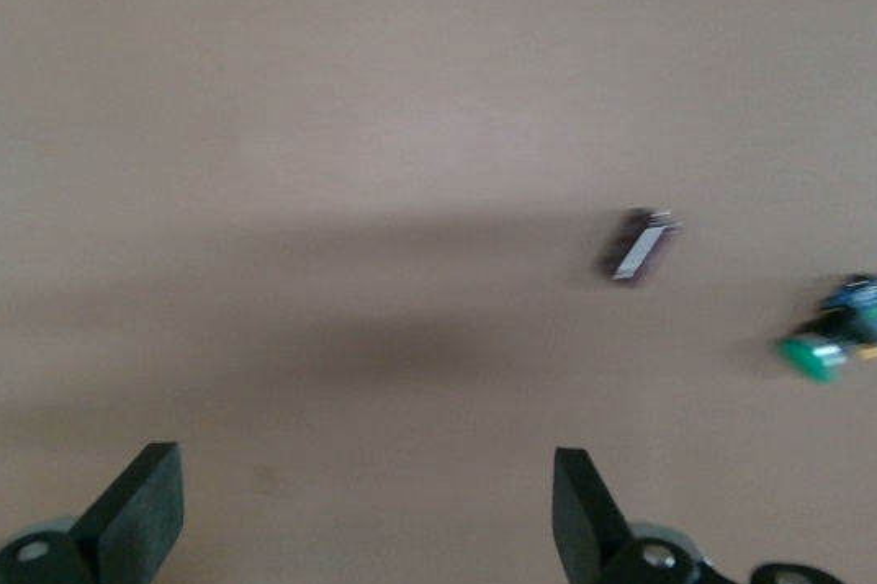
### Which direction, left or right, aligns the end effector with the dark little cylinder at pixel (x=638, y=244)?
Right.

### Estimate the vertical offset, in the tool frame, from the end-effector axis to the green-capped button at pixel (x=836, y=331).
4.0 cm down.

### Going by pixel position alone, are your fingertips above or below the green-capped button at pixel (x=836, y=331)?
Below.

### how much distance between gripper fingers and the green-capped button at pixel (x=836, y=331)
40.0 cm.

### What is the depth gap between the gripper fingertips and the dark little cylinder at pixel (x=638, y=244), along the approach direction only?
26.7 cm.

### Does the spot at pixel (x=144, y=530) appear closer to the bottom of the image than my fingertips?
Yes.

